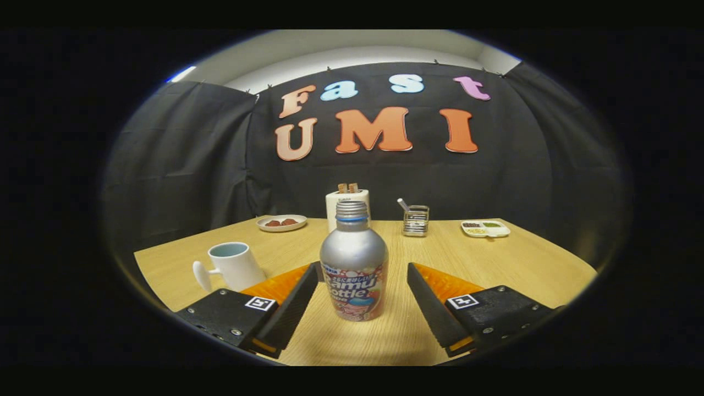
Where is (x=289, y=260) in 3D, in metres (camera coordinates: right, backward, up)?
(-0.165, -0.392, -0.153)

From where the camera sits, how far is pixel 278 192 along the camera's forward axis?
1083mm

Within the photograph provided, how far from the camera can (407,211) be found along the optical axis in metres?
0.58

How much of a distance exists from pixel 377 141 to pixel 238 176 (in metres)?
0.93

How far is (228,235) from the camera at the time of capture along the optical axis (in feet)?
1.92

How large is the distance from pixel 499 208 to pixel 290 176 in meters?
1.22

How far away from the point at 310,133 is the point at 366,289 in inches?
39.96

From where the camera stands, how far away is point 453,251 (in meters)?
0.40

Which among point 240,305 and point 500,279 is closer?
point 240,305

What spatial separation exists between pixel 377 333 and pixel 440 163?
0.85 m

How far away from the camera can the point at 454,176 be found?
2.593ft

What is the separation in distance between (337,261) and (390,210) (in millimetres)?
774

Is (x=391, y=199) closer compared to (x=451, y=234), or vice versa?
(x=451, y=234)

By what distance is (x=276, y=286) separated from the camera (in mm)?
105

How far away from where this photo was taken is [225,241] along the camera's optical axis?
0.51 metres

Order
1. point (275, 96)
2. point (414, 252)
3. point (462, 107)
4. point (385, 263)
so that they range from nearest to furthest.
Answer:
point (385, 263) < point (414, 252) < point (462, 107) < point (275, 96)

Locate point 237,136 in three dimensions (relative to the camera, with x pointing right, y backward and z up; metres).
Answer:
(-0.839, -0.965, 0.550)

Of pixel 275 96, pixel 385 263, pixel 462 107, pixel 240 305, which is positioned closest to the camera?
pixel 240 305

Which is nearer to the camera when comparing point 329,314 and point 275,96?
point 329,314

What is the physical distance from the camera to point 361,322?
0.618ft

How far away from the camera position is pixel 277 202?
43.24 inches

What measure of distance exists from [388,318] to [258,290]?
0.18 meters

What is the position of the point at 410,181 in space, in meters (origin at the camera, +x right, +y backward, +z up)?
(0.260, -0.856, 0.133)
